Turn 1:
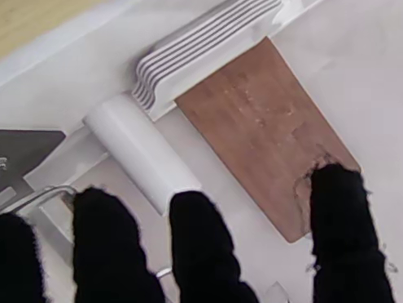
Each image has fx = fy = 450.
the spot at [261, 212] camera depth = 614 millimeters
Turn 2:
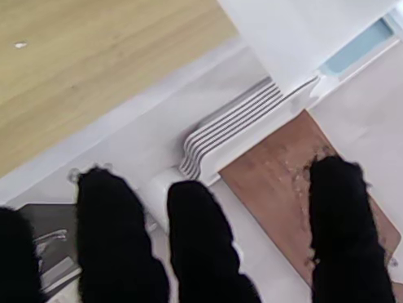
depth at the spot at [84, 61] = 356 millimeters
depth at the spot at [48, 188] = 566 millimeters
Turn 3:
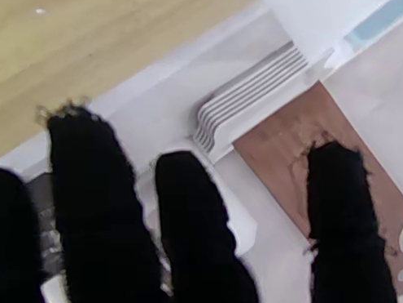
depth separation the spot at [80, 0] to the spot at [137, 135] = 301 millimeters
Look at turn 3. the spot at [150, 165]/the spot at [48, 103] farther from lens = The spot at [150, 165]
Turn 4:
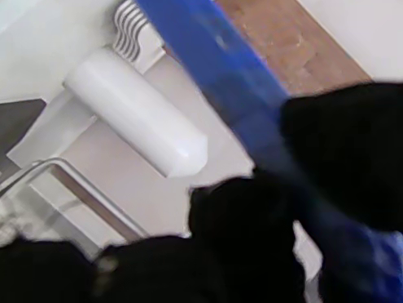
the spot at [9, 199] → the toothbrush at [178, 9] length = 431 millimeters
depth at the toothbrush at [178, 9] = 112 millimeters
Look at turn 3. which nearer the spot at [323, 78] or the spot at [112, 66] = The spot at [112, 66]
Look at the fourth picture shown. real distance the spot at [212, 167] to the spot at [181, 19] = 407 millimeters
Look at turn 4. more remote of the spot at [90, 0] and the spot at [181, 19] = The spot at [90, 0]
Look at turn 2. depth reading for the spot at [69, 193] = 579 millimeters
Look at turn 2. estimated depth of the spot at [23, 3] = 240 millimeters
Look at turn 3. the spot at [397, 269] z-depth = 589 millimeters
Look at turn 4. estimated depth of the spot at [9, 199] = 492 millimeters
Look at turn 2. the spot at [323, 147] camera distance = 624 millimeters
